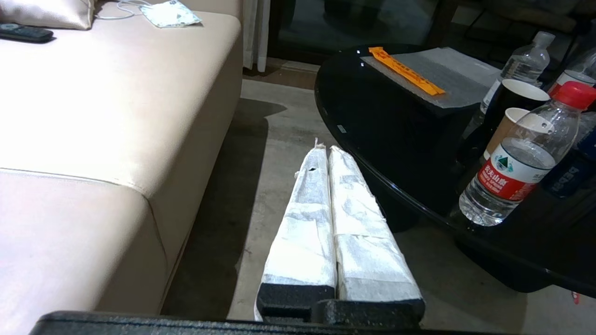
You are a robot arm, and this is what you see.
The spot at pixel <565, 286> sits 40 centimetres from the camera.
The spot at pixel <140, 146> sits 47 centimetres from the camera.
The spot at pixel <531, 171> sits 37 centimetres from the camera.
